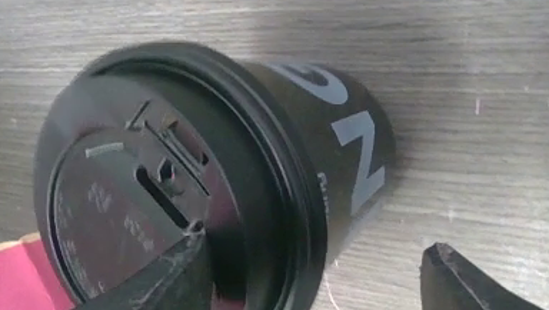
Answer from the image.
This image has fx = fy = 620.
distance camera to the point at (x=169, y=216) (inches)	5.9
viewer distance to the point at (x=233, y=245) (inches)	5.5
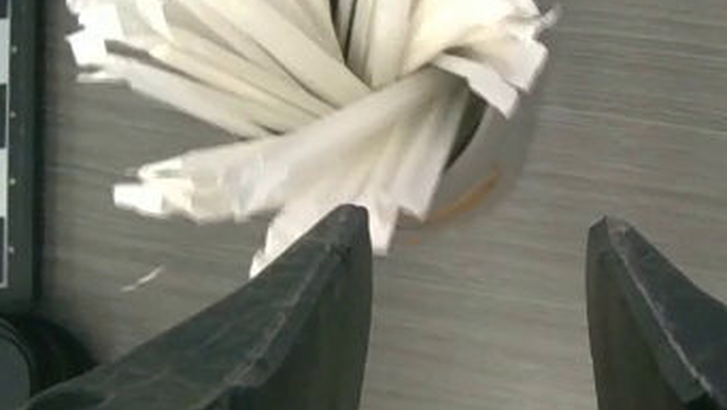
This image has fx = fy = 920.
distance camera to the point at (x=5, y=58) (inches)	20.4
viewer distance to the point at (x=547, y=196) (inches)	18.2
